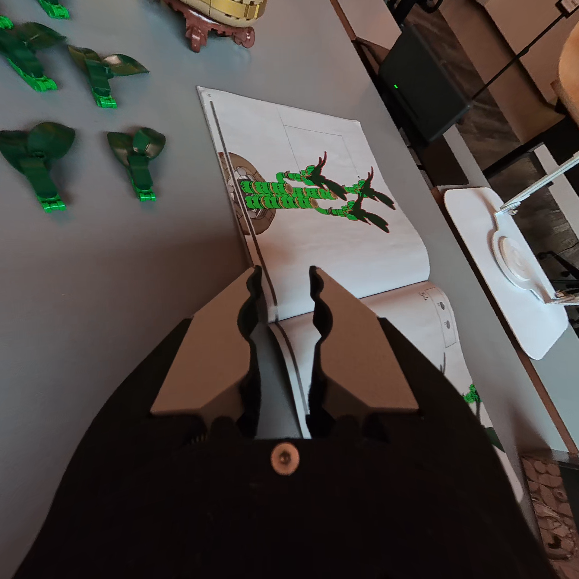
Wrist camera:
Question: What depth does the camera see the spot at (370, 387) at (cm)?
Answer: 6.9 centimetres

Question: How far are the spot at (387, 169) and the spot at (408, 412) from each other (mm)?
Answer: 284 millimetres

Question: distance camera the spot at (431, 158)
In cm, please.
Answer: 33.2 centimetres

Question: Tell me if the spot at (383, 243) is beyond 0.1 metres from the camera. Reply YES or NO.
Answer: YES

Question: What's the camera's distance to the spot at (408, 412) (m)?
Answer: 0.063 metres

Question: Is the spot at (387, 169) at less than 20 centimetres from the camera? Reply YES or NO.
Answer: NO

